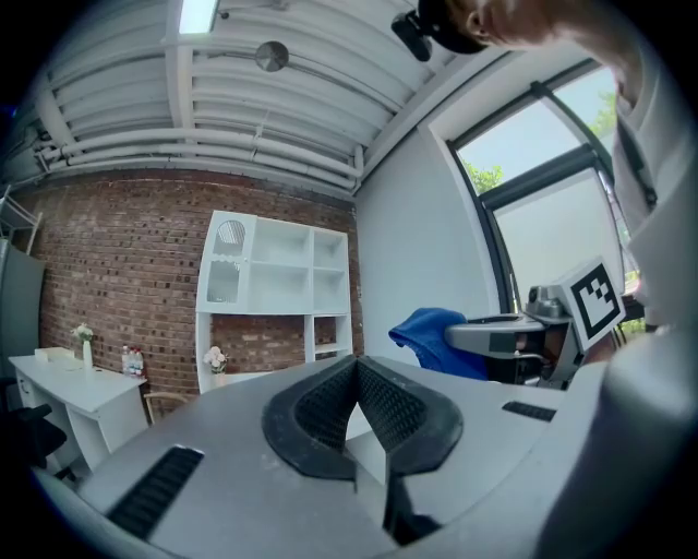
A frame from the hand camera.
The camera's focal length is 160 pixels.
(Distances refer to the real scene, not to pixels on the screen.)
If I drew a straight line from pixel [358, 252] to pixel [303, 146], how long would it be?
125.2cm.
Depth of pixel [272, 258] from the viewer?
119.4cm.
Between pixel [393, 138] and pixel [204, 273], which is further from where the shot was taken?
Pixel [393, 138].
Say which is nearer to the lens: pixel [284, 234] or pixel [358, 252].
Pixel [284, 234].
